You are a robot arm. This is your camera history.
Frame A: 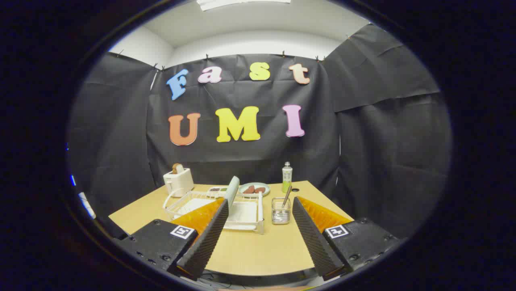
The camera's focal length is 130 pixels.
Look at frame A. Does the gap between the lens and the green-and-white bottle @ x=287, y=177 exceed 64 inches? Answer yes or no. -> No.
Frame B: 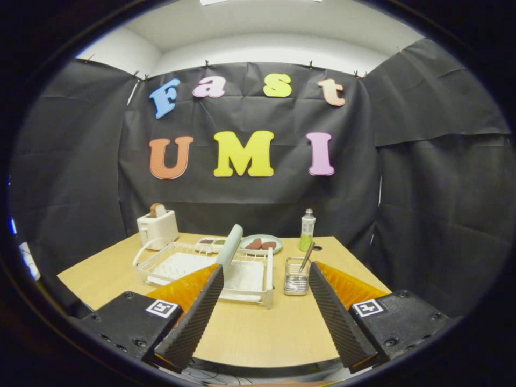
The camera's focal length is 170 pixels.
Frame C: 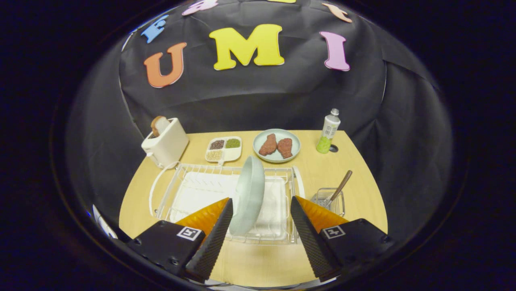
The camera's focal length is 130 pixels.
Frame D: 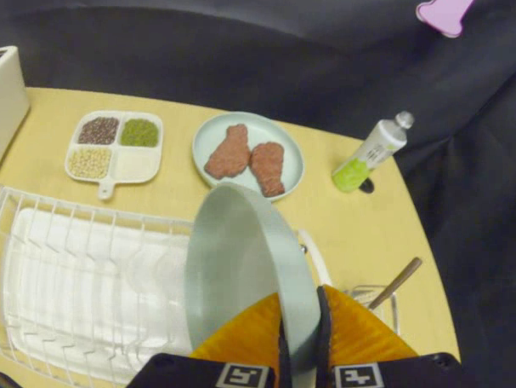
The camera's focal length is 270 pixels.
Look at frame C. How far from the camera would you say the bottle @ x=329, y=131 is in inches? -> Somewhere near 16.8 inches.
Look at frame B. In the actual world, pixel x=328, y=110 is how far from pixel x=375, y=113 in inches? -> I get 13.7 inches.
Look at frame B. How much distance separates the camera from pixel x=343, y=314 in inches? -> About 2.3 inches.
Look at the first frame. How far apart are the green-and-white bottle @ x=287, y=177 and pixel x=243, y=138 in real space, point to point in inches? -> The distance is about 18.8 inches.
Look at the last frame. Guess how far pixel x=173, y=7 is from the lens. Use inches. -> Looks like 15.2 inches.
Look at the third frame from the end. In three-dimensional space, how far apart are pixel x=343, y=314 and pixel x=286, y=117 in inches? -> Roughly 42.4 inches in a straight line.
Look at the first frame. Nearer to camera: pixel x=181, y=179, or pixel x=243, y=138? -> Pixel x=181, y=179, by the look of it.
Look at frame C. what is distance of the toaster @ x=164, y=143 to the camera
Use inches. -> The camera is 16.1 inches from the toaster @ x=164, y=143.
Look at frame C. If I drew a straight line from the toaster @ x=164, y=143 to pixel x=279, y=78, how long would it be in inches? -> roughly 23.8 inches
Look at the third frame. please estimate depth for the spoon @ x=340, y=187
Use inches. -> I'd say 10.2 inches.
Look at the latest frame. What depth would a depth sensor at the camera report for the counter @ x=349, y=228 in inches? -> Roughly 18.5 inches from the viewpoint.
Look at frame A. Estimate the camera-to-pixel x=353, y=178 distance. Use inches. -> Looks like 32.3 inches.
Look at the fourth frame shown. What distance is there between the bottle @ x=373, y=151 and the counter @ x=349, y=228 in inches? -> Approximately 6.4 inches.
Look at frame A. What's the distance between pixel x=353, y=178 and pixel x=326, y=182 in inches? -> About 10.7 inches apart.
